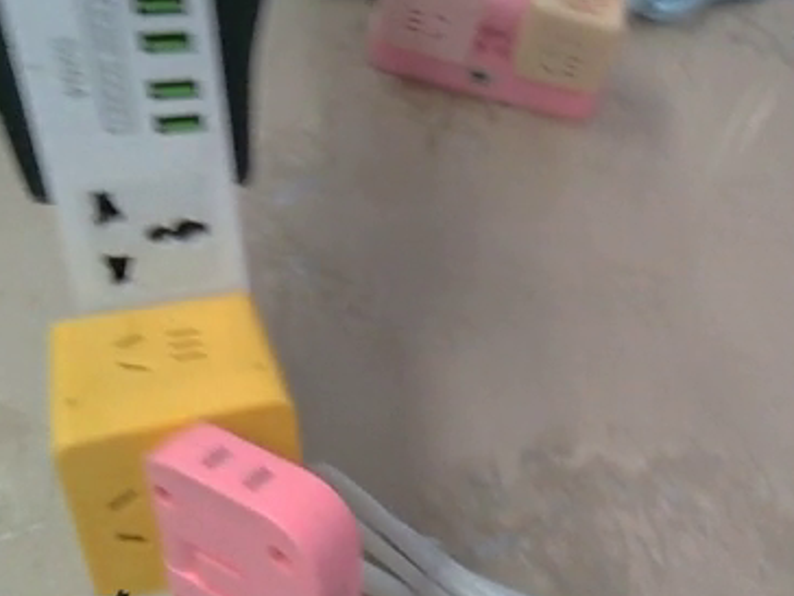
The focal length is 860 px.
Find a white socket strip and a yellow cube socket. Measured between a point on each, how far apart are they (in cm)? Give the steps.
White socket strip: at (107, 18), depth ≈ 21.7 cm
Yellow cube socket: at (142, 374), depth ≈ 22.6 cm
Gap in the image plane ≈ 9.1 cm
Depth gap = 22.6 - 21.7 = 0.9 cm
Total distance = √(gap in the image plane² + depth gap²) = √(9.1² + 0.9²) = 9.1 cm
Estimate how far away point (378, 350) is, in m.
0.418
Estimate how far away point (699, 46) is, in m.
0.679
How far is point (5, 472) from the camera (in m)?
0.335
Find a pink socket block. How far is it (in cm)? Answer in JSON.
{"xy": [262, 546], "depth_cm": 19.4}
